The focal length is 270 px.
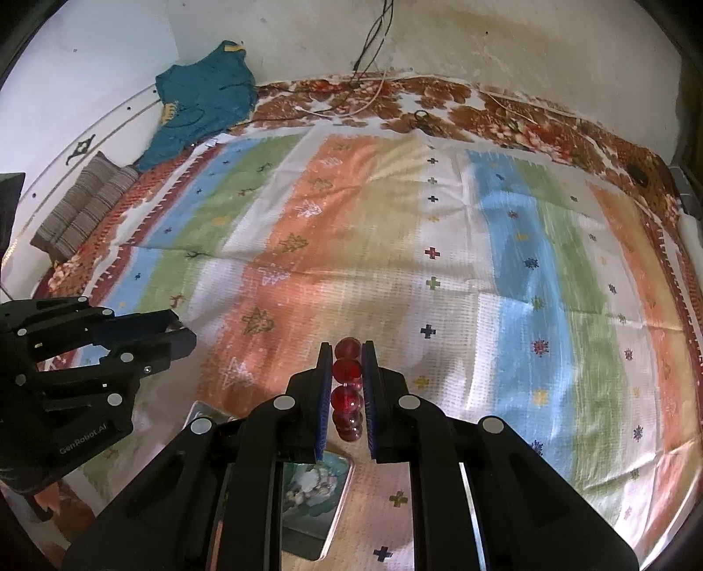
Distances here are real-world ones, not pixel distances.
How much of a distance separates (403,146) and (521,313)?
392 mm

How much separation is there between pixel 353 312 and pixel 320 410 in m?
0.22

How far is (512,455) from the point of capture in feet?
0.17

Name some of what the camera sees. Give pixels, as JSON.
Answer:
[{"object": "striped cushion", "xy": [80, 203]}, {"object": "red bead bracelet", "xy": [347, 391]}]

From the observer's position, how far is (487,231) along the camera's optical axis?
1.147ft

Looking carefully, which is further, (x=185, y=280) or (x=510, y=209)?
(x=510, y=209)

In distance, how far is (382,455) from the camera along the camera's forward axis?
0.219 feet

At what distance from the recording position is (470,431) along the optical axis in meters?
0.07

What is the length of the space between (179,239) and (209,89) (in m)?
0.70

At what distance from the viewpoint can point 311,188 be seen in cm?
42.9

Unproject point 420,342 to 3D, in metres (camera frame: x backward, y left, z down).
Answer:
(-0.272, -0.072, 0.057)

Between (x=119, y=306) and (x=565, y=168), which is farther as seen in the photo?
(x=565, y=168)

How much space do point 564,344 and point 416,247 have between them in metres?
0.23

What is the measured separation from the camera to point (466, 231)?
1.147ft

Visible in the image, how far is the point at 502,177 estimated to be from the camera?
1.406ft

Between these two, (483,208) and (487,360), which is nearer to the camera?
(487,360)

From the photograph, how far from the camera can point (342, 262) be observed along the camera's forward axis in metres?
0.33

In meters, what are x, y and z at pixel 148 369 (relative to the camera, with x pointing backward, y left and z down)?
(-0.099, 0.098, 0.040)
